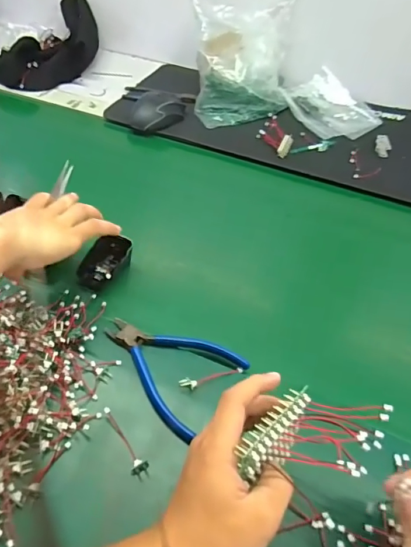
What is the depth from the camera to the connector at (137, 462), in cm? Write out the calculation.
Opposite edges: (109, 410), (140, 475)
Real size across the line of sight ≈ 6.3 cm
Size in the image = √((140 - 109)² + (475 - 410)²) = 72 px
Focal length ≈ 430 px
Depth = focal length · real size / size in the image = 430 · 6.3 / 72 = 37.6 cm
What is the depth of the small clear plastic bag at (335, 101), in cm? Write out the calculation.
Opposite edges: (282, 89), (382, 122)
Real size across the line of sight ≈ 19.6 cm
Size in the image = √((382 - 282)² + (122 - 89)²) = 105 px
Depth = focal length · real size / size in the image = 430 · 19.6 / 105 = 80.3 cm
